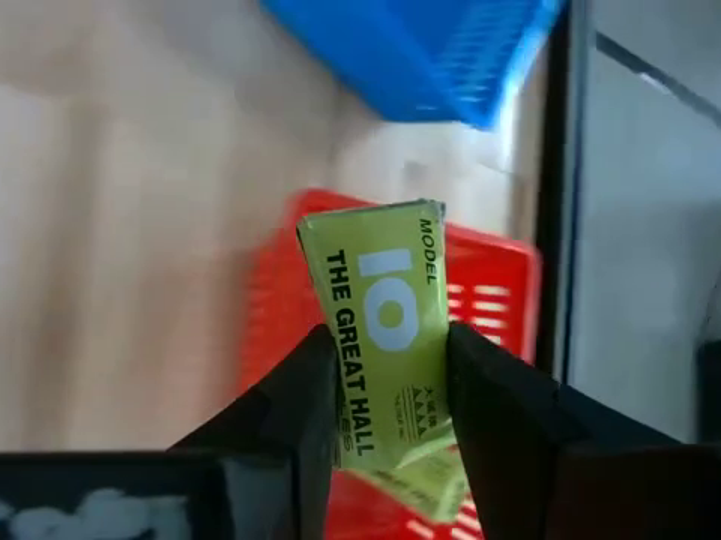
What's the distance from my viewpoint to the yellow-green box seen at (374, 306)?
about 94mm
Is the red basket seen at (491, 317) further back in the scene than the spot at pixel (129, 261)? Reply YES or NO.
YES
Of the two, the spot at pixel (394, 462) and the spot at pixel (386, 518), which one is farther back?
the spot at pixel (386, 518)
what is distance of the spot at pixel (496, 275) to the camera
about 210mm
